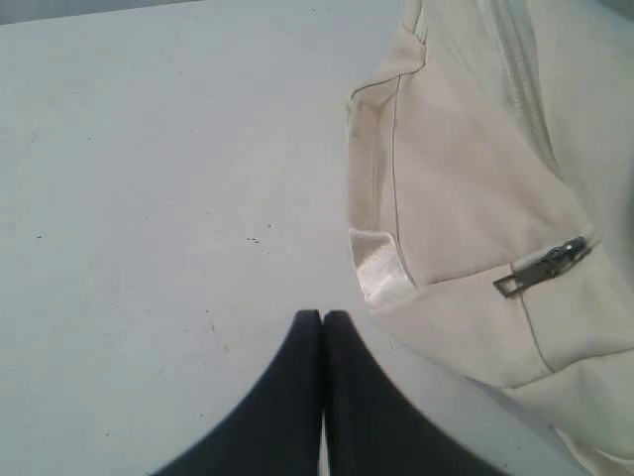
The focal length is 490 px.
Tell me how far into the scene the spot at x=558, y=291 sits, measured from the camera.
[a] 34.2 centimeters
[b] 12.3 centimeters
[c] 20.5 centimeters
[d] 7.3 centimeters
[c]
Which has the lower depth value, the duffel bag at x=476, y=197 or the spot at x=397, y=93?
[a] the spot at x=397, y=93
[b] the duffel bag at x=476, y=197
[b]
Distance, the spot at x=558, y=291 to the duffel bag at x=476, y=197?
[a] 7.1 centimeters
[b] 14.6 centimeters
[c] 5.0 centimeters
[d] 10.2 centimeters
[a]
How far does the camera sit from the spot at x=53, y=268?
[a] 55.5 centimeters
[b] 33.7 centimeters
[b]
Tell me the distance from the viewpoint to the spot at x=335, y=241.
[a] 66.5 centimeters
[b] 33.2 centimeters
[b]
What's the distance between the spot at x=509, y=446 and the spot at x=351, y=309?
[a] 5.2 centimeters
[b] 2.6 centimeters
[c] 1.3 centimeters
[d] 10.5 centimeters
[d]
